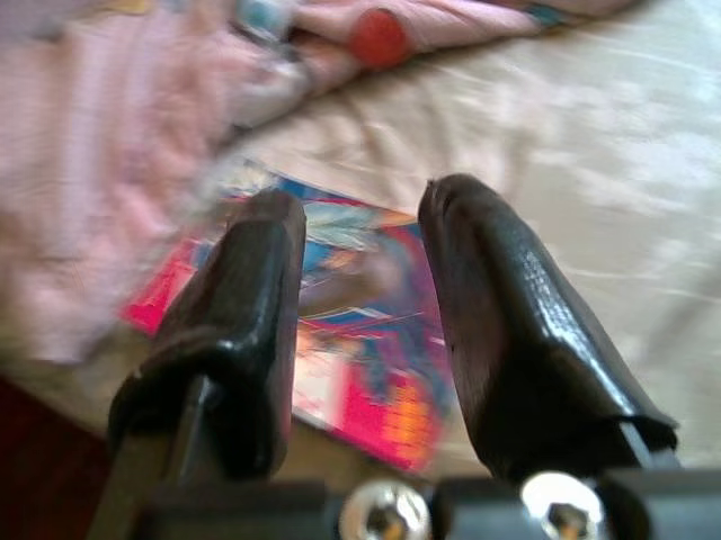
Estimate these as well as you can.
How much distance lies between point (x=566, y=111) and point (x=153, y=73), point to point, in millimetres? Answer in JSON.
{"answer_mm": 342}

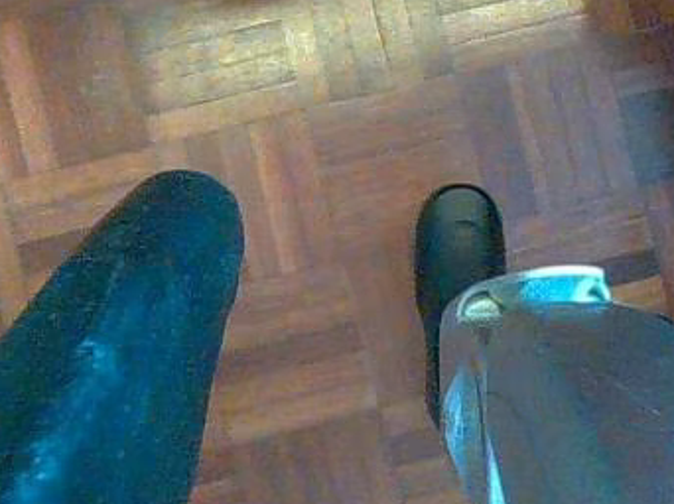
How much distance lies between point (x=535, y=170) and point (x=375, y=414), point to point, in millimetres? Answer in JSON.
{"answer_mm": 232}

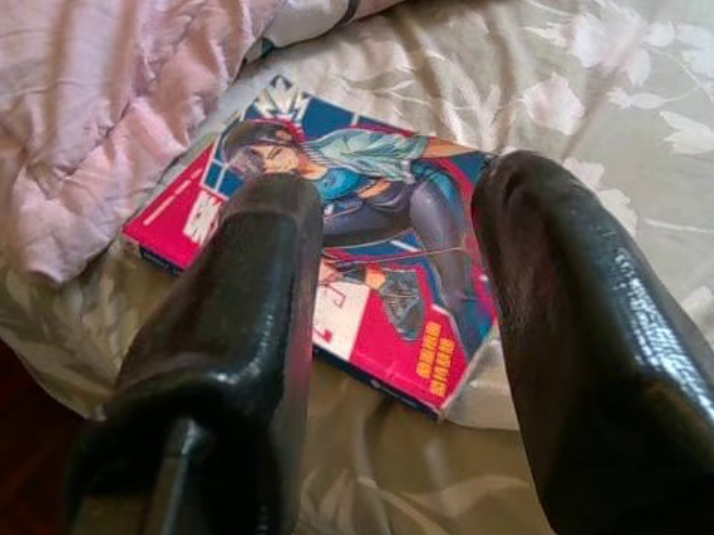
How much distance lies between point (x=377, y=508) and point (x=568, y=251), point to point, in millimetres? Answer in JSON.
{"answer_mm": 237}

